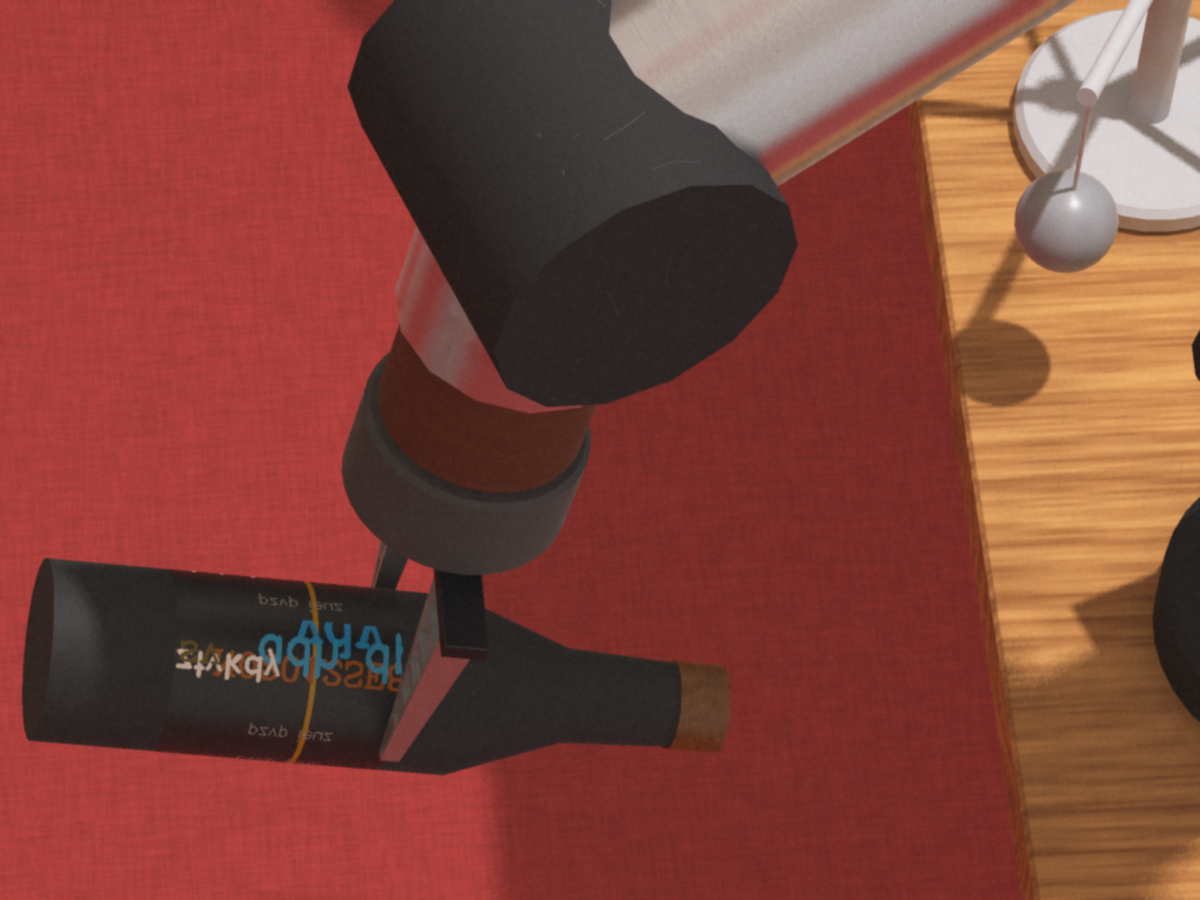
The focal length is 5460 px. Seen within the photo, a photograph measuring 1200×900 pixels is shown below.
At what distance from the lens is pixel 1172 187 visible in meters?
2.20

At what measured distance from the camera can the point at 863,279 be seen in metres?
3.10

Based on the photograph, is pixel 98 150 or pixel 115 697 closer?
pixel 115 697

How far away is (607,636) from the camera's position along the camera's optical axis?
2.95m

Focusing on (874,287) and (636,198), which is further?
(874,287)

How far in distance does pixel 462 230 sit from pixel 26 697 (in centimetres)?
29.4

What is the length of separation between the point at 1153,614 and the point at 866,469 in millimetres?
932

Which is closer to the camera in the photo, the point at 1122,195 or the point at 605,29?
the point at 605,29

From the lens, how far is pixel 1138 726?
2.07m

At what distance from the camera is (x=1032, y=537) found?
6.952 feet

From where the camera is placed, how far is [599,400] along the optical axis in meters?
1.63

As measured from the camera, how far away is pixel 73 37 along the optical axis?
3.17m

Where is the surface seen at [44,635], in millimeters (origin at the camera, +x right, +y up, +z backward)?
(-180, -60, -1768)

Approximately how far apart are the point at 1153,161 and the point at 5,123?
42.80 inches

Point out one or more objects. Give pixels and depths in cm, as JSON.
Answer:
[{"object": "bottle", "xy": [323, 675], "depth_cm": 177.2}]

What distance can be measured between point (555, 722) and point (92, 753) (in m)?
1.12

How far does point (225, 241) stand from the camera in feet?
10.15

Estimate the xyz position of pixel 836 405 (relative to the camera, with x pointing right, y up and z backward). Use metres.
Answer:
(0.132, 0.025, -3.045)
